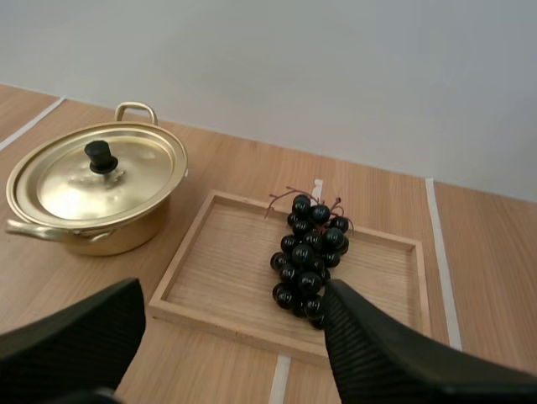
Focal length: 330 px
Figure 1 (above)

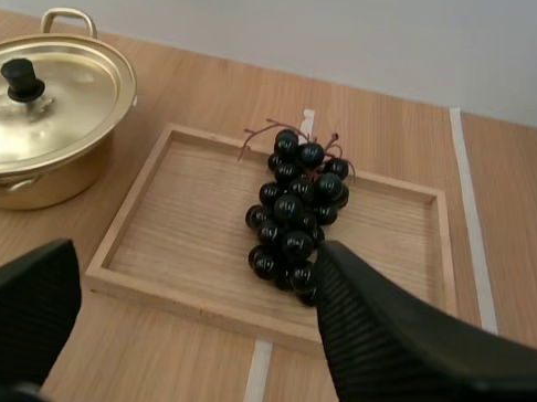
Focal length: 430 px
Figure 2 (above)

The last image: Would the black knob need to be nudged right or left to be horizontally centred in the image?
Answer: Right
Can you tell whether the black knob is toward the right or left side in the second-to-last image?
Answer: Left
